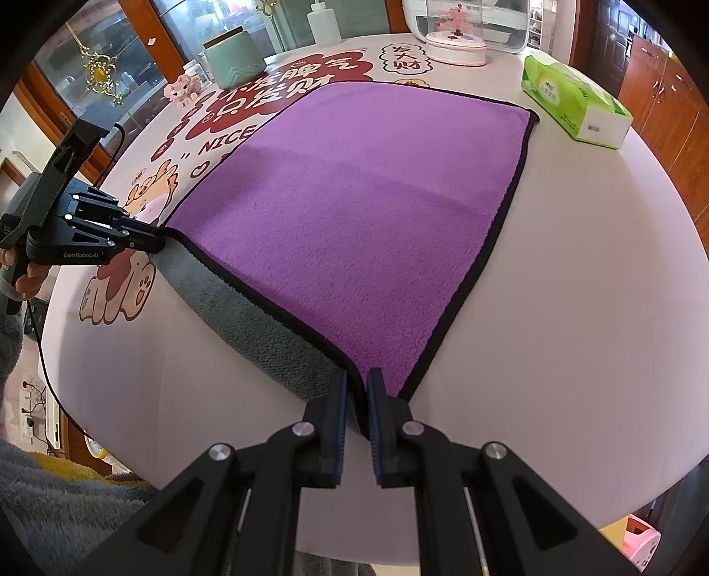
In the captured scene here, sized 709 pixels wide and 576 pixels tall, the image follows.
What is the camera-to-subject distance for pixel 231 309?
170 mm

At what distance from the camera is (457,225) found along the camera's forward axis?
16.7 cm

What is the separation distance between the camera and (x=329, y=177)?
0.673 feet

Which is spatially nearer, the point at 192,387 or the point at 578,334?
the point at 578,334

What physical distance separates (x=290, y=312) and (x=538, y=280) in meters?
0.162

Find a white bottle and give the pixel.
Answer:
(323, 22)

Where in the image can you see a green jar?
(234, 58)

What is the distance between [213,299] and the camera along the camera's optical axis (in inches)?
7.07

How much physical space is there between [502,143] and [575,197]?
0.271ft

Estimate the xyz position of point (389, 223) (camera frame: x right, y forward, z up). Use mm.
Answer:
(23, 177, 56)

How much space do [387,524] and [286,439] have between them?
10.5 cm

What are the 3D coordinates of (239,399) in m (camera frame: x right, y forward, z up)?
(-0.075, 0.156, -0.061)

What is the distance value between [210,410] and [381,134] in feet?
0.880

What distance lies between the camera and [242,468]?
0.190 feet

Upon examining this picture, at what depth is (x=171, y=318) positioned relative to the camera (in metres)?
0.191

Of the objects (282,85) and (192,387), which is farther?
(282,85)

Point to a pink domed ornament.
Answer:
(456, 35)

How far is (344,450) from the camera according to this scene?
13.4 cm

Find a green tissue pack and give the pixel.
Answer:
(576, 106)

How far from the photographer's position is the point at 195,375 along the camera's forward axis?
0.168m

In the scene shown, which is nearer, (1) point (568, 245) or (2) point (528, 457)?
(2) point (528, 457)
